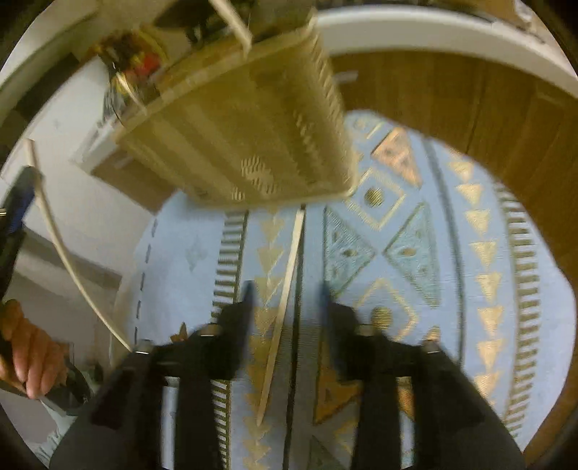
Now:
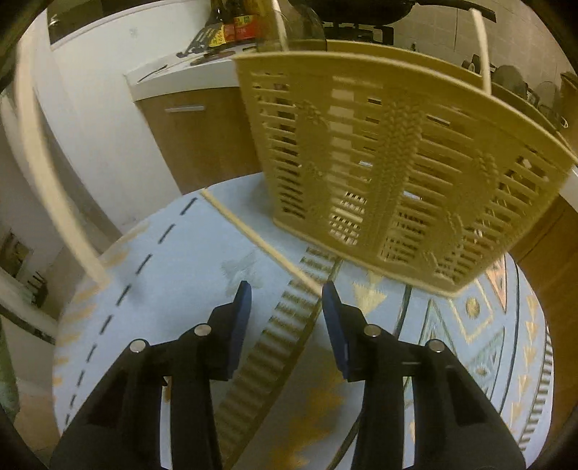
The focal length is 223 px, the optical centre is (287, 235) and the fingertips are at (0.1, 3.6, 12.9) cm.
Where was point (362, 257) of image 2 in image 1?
[258, 201]
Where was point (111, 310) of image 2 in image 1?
[135, 325]
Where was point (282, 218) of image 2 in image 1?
[206, 203]
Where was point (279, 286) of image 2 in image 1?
[215, 250]
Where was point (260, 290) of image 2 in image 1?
[206, 258]
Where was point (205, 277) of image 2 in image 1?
[177, 267]
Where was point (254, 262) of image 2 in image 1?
[199, 242]
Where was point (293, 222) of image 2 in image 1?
[210, 202]
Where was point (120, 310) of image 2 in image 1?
[140, 320]
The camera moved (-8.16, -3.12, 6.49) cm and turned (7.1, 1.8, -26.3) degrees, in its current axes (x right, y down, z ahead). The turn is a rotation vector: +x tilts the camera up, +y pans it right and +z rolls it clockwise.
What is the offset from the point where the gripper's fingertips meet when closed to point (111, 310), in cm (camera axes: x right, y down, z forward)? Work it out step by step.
Match in image 1: (135, 325)
Lens distortion: too large to triangulate
Estimated depth ≈ 15.2 cm
Right of the camera ≈ -16.6 cm
Down from the camera ≈ 7.1 cm
Offset = (right, down, depth) − fingertips = (-16.6, 7.1, 15.2) − (0.1, 3.6, 12.9) = (-16.7, 3.5, 2.3) cm
If I closed now, would that point be between the fingertips? no
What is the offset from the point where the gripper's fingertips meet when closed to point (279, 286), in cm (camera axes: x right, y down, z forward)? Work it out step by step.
Match in image 1: (215, 250)
Lens distortion: small
Without the rotation = (215, 250) rotated by (-7.1, -1.8, 26.3) degrees = (201, 242)
Parallax in x = 201 − 279 = -78 px
Pixels from centre = 201 − 287 = -86 px
Depth = (focal length × move right − pixels from centre × move ahead) ÷ parallax = (223 × (-8.16) − (-86) × 6.49) ÷ (-78) = (-1819.68 − (-558.14)) ÷ (-78) = -1261.54 ÷ (-78) = 16.2 cm
Right of the camera = (x − centre x) × depth ÷ focal length = (279 − 287) × 16.2 ÷ 223 = -0.6 cm
Down from the camera = (y − centre y) × depth ÷ focal length = (286 − 235) × 16.2 ÷ 223 = 3.7 cm
Offset = (right, down, depth) − fingertips = (-0.6, 3.7, 16.2) − (0.1, 3.6, 12.9) = (-0.7, 0.1, 3.3) cm
If I closed now, would that point be between the fingertips? no
